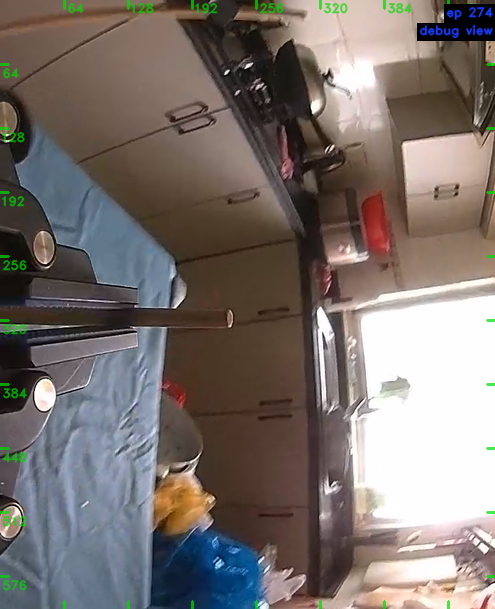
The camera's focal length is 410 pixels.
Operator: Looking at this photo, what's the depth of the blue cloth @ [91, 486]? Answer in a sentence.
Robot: The camera is 0.45 meters from the blue cloth @ [91, 486].
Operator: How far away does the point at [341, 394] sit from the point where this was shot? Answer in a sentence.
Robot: I'd say 1.94 meters.
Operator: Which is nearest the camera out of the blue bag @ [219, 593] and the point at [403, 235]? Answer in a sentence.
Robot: Pretty sure it's the blue bag @ [219, 593].
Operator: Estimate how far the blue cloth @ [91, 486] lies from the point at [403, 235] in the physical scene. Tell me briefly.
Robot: Somewhere around 2.11 meters.
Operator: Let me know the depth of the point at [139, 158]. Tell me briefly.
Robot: Estimated at 1.31 meters.
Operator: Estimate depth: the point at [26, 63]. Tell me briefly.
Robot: 0.90 meters or so.
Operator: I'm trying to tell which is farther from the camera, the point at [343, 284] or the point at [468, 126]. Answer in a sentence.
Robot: The point at [343, 284] lies farther out.
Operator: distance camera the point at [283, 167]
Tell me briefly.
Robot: Looks like 1.46 meters.
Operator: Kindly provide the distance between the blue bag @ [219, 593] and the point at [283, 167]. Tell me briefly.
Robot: 1.35 meters
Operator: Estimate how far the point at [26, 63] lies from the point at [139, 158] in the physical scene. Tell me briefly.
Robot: ~0.52 meters
